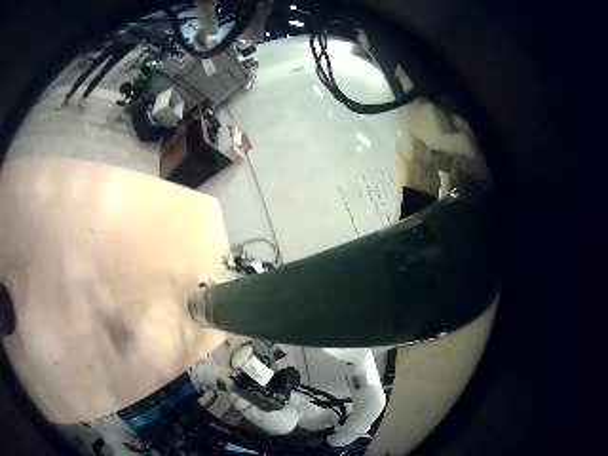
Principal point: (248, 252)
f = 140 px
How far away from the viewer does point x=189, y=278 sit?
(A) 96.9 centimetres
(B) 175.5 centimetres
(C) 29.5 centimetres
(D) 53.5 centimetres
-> (D)
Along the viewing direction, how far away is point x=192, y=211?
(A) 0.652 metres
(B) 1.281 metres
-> (A)
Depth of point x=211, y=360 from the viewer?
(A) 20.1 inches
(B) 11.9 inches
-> (A)
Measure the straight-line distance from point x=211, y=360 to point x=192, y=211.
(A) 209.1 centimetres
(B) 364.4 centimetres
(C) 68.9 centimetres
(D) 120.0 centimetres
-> (C)
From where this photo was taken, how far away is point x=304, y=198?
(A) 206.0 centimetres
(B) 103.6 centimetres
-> (B)
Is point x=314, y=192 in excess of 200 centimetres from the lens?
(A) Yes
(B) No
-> (B)
